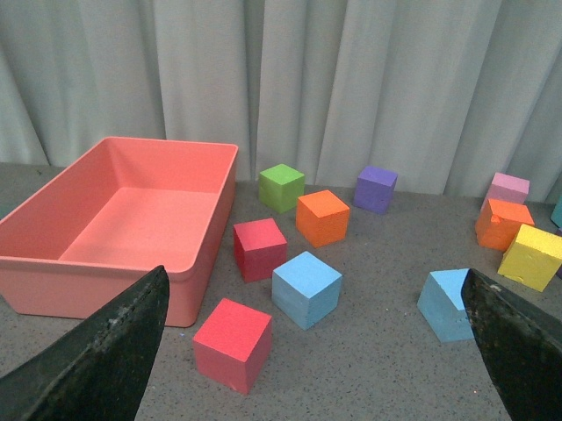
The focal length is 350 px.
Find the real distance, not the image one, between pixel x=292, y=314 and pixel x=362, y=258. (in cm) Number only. 16.9
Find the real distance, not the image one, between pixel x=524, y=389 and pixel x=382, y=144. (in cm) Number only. 64.0
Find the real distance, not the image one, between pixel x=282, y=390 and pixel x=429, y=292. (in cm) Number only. 21.4
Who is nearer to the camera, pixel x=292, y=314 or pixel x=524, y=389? pixel x=524, y=389
